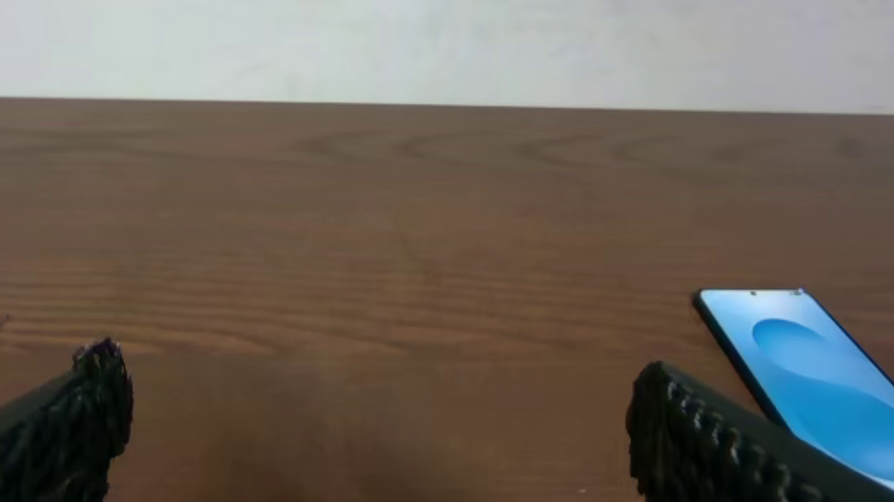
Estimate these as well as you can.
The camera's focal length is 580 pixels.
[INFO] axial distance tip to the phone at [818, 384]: 6.1 inches
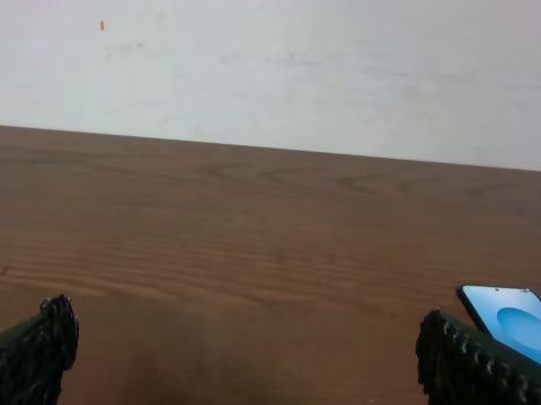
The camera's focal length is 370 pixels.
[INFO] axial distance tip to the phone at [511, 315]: 7.0 inches
